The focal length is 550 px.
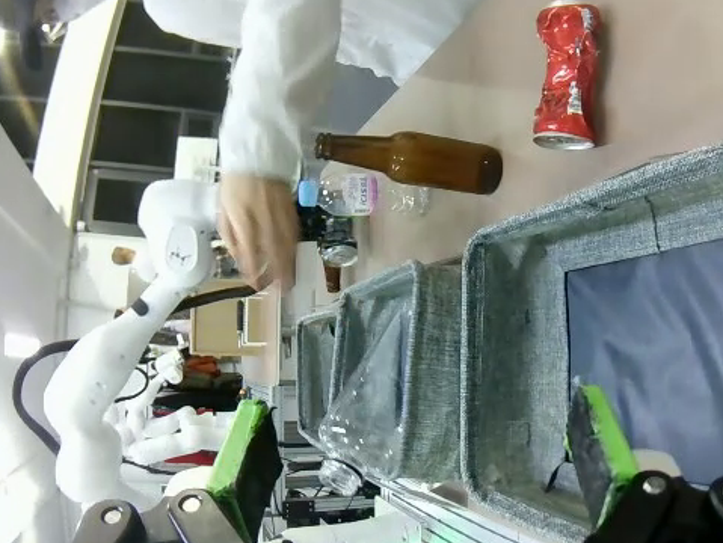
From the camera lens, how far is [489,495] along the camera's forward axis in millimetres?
399

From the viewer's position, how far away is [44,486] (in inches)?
149.26

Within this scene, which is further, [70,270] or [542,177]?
[70,270]

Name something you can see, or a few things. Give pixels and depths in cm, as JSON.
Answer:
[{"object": "red can", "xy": [563, 74], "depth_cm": 40.4}]

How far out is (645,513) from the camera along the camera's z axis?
8.0 centimetres

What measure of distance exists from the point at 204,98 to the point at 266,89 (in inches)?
206.51

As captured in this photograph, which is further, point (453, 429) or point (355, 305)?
point (355, 305)

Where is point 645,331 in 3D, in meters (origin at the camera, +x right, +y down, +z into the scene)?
(0.200, 0.044, 0.349)

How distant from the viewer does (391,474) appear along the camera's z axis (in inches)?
19.13

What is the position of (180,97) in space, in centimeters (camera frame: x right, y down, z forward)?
(-188.7, -177.2, 521.9)

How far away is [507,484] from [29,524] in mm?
4246

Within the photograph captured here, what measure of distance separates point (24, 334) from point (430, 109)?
400.3 cm

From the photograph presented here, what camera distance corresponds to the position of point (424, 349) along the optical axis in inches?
19.62

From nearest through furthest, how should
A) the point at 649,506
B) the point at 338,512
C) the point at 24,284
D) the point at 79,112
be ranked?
the point at 649,506
the point at 338,512
the point at 24,284
the point at 79,112

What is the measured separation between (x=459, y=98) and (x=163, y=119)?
517.7 cm

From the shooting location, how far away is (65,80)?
466.5cm

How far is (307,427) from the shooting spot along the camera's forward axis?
39.58 inches

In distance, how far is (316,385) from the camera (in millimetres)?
1036
